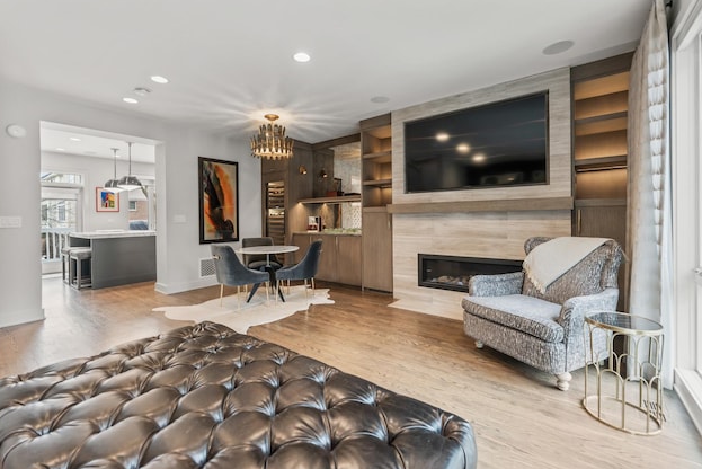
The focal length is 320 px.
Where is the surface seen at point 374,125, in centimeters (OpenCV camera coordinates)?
(36, -164, 488)

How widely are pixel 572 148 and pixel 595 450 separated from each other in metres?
2.77

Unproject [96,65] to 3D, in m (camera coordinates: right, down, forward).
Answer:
(-2.48, -1.64, 3.16)

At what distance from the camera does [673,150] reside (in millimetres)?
2123

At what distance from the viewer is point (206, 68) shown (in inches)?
127

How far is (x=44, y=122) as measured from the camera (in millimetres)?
3856

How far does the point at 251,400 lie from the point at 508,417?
1515 millimetres

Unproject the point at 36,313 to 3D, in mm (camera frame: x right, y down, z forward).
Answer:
(-3608, 914, 3728)

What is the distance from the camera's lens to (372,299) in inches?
181

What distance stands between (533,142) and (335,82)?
2267mm

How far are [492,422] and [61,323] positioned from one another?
173 inches

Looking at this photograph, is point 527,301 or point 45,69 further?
point 45,69

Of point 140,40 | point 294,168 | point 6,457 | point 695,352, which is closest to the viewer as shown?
point 6,457

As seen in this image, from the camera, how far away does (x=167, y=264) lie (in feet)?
16.9

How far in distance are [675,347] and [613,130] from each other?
2.40 m

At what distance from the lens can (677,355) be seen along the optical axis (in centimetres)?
213

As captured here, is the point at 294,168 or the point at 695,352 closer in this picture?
the point at 695,352

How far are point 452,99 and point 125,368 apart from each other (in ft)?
13.6

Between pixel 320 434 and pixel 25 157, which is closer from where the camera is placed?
pixel 320 434

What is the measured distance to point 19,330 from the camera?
11.1 feet

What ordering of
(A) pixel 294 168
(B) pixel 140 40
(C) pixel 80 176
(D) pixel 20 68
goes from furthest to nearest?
1. (C) pixel 80 176
2. (A) pixel 294 168
3. (D) pixel 20 68
4. (B) pixel 140 40

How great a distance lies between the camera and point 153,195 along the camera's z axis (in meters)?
8.77

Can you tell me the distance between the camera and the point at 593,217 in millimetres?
3185
